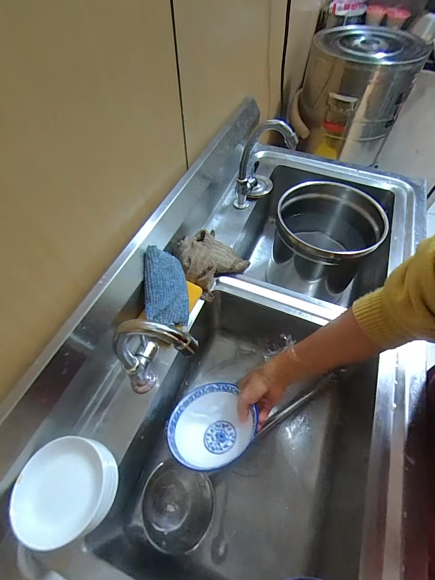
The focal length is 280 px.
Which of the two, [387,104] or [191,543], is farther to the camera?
[387,104]

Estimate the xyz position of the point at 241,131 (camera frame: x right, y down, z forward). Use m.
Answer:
(0.059, -0.391, 0.693)

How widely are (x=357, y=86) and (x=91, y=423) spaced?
1174 millimetres

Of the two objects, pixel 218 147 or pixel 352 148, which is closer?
pixel 218 147

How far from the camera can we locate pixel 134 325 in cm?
28.6

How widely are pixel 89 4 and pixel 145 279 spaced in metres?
0.333

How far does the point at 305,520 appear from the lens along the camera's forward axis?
1.545 ft

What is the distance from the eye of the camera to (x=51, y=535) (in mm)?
288

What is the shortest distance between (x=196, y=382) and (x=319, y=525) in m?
0.306

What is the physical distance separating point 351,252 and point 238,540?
0.538 meters

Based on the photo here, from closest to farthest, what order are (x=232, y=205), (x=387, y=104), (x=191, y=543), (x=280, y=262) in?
1. (x=191, y=543)
2. (x=232, y=205)
3. (x=280, y=262)
4. (x=387, y=104)

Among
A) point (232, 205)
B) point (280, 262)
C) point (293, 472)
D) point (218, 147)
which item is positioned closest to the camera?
point (293, 472)

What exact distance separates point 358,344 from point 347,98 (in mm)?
921

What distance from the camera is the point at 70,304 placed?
0.382 m

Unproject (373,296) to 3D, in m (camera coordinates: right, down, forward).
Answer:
(0.205, 0.009, 0.371)

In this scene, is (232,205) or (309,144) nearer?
(232,205)

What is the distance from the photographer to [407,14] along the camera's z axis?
1.240 meters

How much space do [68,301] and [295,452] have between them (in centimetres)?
48.6

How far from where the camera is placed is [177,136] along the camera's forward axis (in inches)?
20.17

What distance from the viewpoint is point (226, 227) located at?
2.122ft

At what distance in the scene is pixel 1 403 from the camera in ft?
1.060

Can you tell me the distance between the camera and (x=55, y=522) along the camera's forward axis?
0.296m

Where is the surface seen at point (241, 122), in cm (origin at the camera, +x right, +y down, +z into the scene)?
(5.9, -41.0, 68.8)
